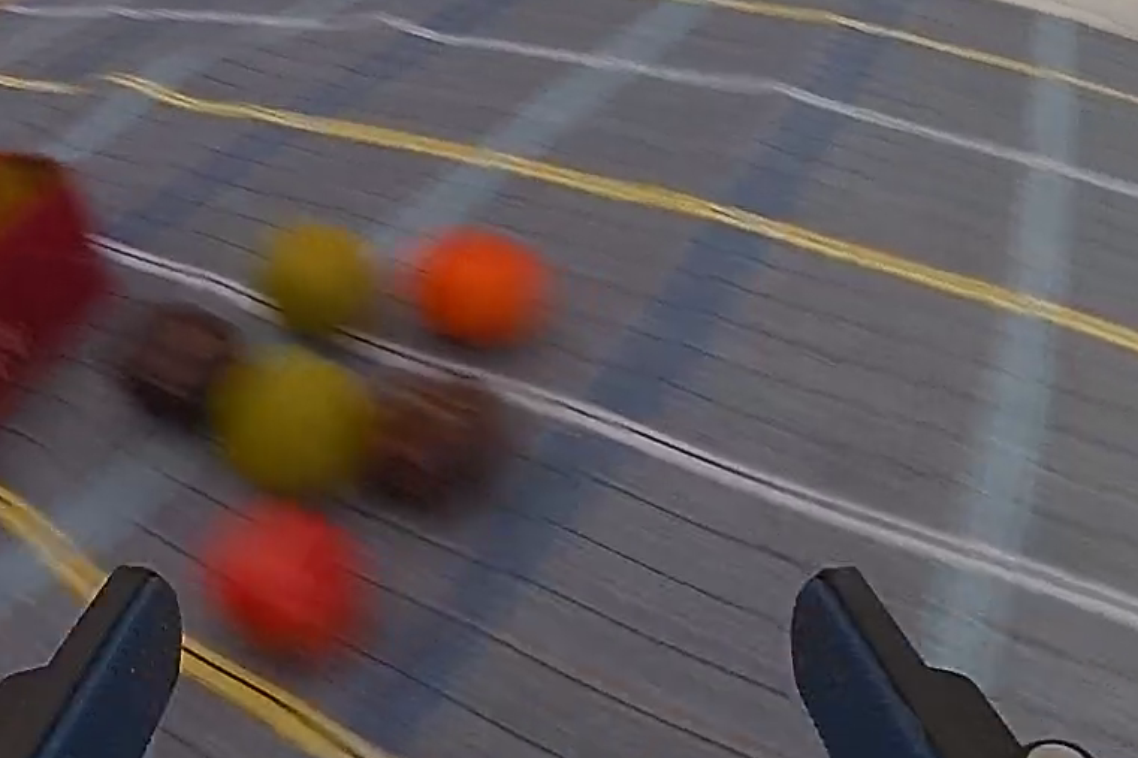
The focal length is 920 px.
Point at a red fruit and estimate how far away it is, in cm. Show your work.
Location: (278, 567)
Opposite edges: (244, 516), (340, 641)
Apparent span = √((340 − 244)² + (641 − 516)²) = 158 px
Physical span ≈ 3.4 cm
Distance = focal length × physical span / apparent span = 920 × 3.4 / 158 = 19.8 cm
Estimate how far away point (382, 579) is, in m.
0.21
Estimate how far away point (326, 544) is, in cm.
19.0
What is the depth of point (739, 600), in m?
0.20
